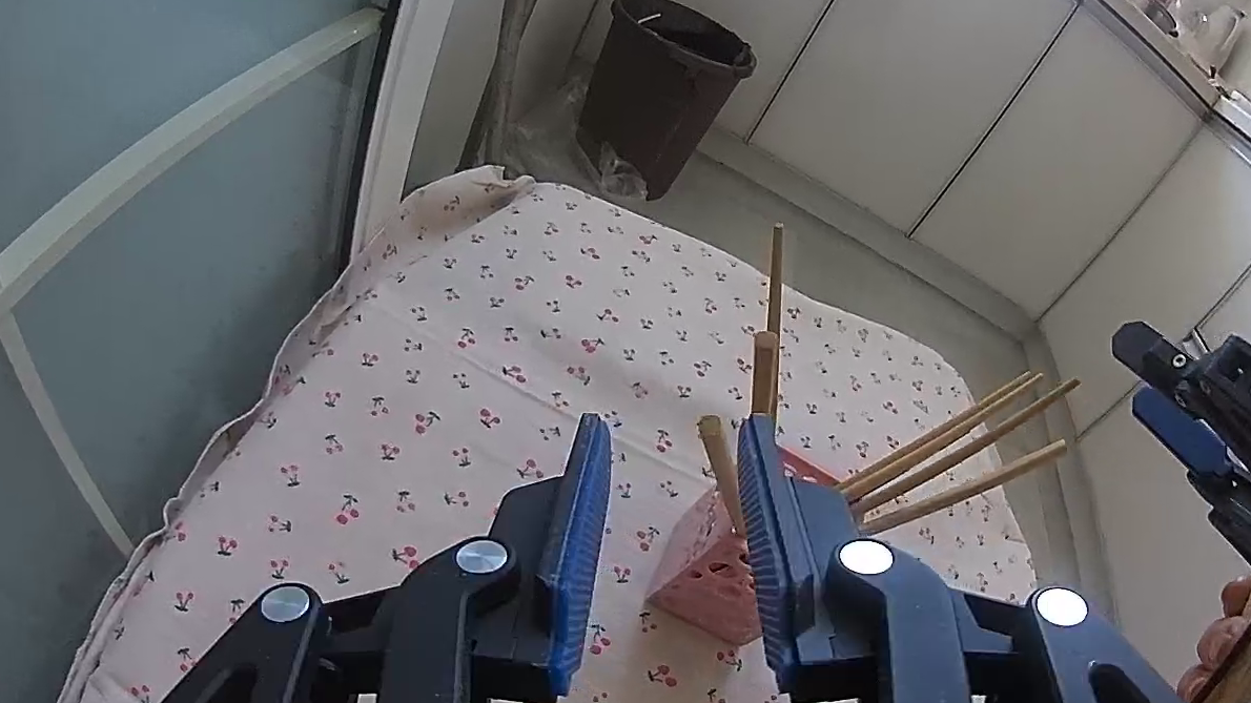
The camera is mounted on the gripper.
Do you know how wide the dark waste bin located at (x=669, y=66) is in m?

0.215

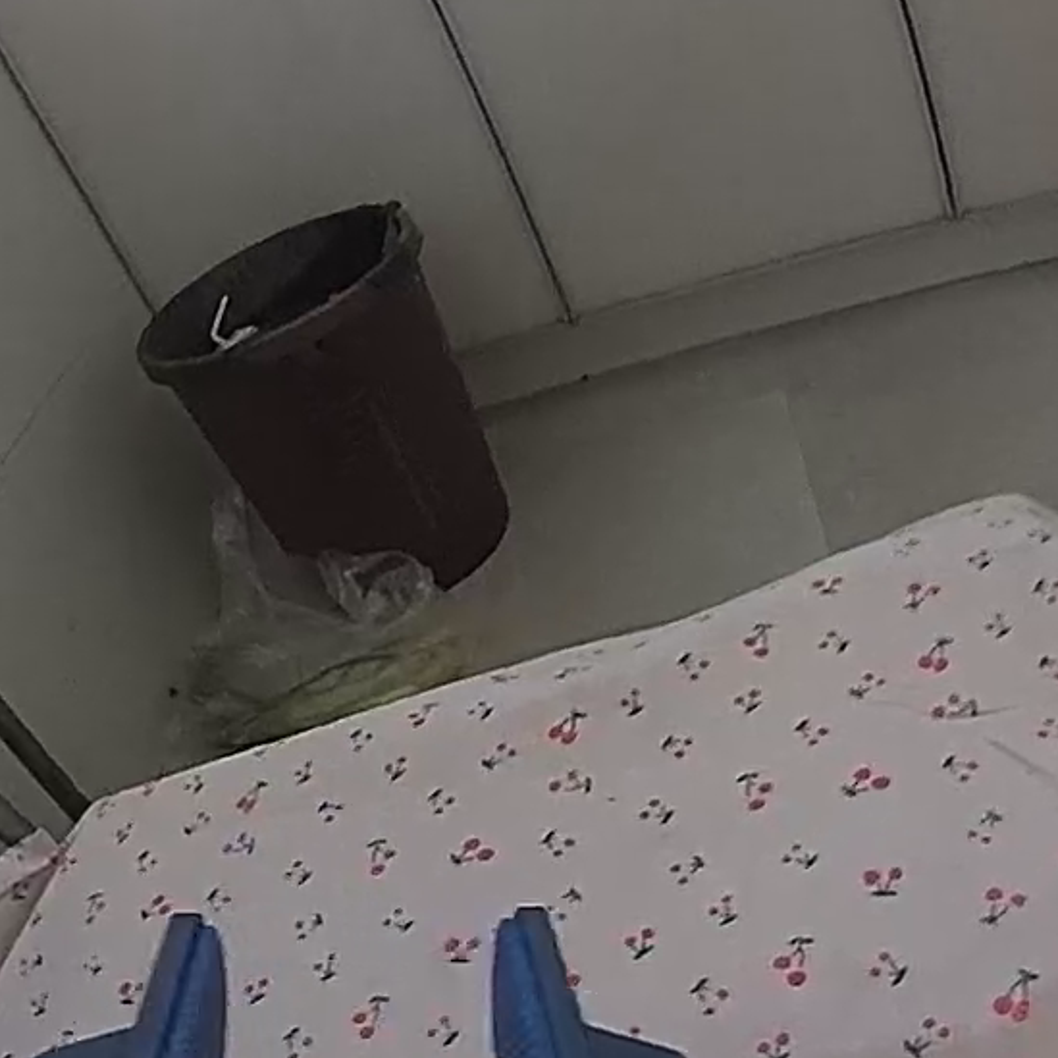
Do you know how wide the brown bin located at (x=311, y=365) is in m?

0.216

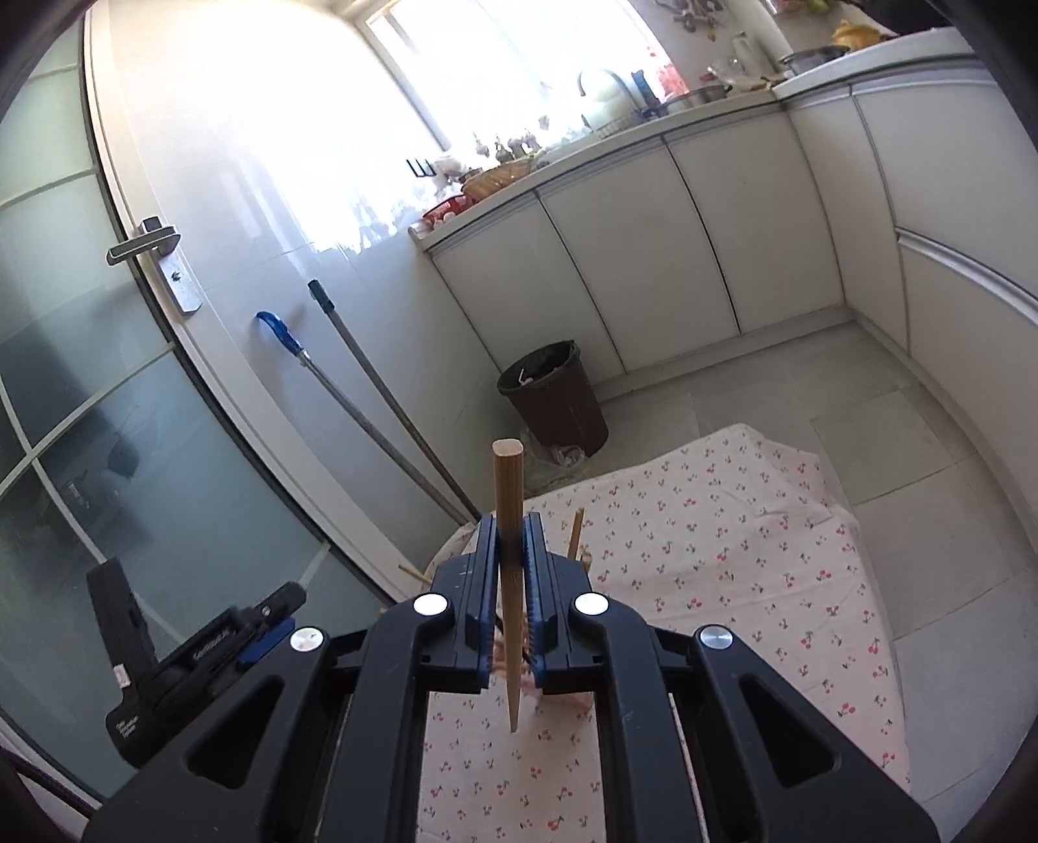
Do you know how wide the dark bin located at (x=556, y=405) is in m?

0.215

